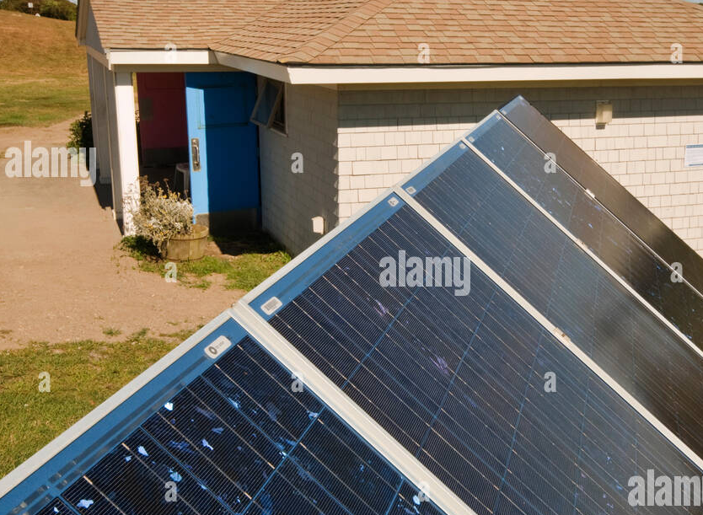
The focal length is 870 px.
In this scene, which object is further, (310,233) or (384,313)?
(310,233)

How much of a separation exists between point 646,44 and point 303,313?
11894 millimetres

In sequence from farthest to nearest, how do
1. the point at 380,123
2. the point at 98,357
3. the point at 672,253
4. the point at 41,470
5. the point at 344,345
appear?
1. the point at 380,123
2. the point at 98,357
3. the point at 672,253
4. the point at 344,345
5. the point at 41,470

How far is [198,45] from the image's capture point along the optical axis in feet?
51.4

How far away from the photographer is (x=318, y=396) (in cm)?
228

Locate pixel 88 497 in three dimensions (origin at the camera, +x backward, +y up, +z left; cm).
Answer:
(-180, -49, 54)

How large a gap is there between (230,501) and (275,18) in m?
15.1

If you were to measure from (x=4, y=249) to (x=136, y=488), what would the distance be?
1423cm

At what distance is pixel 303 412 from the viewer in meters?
2.21

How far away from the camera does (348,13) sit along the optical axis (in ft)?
42.6

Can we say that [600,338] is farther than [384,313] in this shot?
Yes

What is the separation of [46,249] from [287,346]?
13723 mm

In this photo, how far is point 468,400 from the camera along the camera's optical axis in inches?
105

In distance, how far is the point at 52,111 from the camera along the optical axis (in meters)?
37.9

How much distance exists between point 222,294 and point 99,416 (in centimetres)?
1063

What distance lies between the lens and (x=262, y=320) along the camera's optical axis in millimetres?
2435

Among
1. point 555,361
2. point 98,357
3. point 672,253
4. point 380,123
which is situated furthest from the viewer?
point 380,123

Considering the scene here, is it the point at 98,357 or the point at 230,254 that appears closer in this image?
the point at 98,357

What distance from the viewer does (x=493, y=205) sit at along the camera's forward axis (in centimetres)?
428

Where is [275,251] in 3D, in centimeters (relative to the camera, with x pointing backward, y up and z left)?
(-1512, 9, 130)

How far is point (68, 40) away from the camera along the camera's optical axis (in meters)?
57.4

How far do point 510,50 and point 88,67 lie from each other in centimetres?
1521

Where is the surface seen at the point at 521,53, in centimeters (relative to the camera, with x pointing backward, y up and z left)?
(-1210, 283, -237)
